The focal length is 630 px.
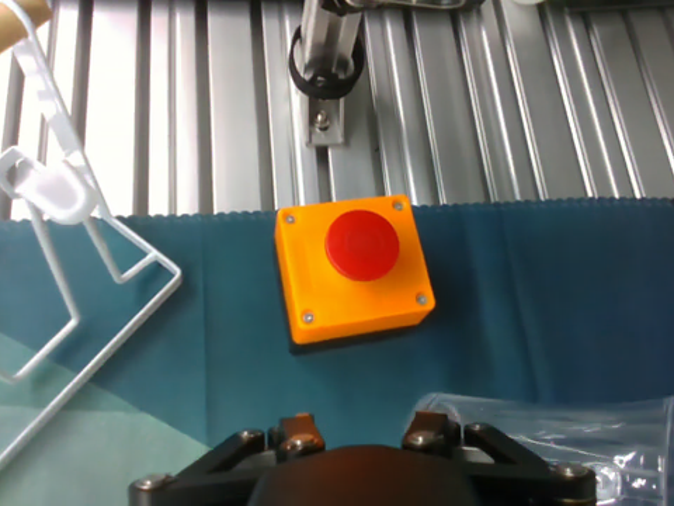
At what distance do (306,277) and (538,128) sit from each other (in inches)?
9.71

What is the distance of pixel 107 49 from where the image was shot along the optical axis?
453 millimetres

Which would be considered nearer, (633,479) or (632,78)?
(633,479)

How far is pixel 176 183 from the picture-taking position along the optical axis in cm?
42.3

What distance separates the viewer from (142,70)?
451 mm

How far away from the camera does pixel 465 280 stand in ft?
1.392

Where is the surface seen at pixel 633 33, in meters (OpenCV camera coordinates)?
(0.254, -0.188, 0.530)

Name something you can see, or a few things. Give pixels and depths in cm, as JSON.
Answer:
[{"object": "orange box", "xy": [351, 270], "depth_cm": 32.5}, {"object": "red button", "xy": [362, 242], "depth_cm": 33.0}]

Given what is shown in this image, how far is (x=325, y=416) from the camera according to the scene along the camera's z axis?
0.379 meters

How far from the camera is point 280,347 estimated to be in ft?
1.283

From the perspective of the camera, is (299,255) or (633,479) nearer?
(299,255)

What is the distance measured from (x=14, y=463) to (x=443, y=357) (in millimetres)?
248

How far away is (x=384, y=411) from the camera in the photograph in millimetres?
385

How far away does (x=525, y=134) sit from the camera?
478 millimetres

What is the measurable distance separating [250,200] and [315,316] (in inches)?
4.80

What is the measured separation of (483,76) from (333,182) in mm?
157

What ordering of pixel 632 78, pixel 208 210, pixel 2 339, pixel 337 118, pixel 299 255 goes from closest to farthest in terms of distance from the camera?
pixel 299 255
pixel 2 339
pixel 208 210
pixel 337 118
pixel 632 78

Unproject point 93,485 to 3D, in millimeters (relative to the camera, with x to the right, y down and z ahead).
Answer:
(-130, 124, 351)
